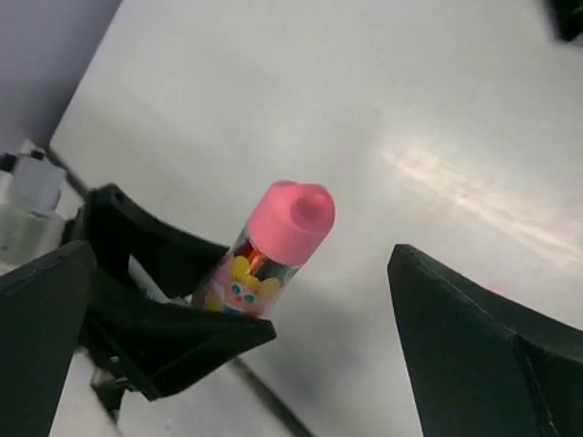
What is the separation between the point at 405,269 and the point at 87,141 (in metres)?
0.60

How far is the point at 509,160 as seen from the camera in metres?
0.36

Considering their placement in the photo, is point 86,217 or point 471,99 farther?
point 471,99

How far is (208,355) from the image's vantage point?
1.000 feet

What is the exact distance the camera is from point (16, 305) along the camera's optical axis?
0.10 meters

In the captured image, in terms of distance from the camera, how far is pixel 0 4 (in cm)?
60.2

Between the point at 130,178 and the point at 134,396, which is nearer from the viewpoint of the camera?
the point at 134,396

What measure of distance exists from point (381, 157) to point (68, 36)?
0.50 metres

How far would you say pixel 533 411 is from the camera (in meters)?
0.07

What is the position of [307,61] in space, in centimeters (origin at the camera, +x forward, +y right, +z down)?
(47.3, 1.4, -14.5)

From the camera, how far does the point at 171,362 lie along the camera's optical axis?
299mm

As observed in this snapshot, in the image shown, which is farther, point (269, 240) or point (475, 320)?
point (269, 240)

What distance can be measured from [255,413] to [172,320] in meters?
0.19

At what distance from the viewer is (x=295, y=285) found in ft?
1.44

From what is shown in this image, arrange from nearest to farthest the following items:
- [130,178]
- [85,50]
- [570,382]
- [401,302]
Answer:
1. [570,382]
2. [401,302]
3. [130,178]
4. [85,50]

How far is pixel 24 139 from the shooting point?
2.337 feet

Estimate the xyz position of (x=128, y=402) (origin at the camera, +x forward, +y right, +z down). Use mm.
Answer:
(524, -165, 186)

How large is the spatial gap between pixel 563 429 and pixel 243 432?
0.41 m

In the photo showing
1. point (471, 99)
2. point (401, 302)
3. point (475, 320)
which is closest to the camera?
point (475, 320)

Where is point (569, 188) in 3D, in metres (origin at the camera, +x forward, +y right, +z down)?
(0.340, 0.177, -0.020)

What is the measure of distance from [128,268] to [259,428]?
19.3 centimetres

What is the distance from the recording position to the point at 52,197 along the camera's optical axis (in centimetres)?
25.1

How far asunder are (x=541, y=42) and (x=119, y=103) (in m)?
0.46
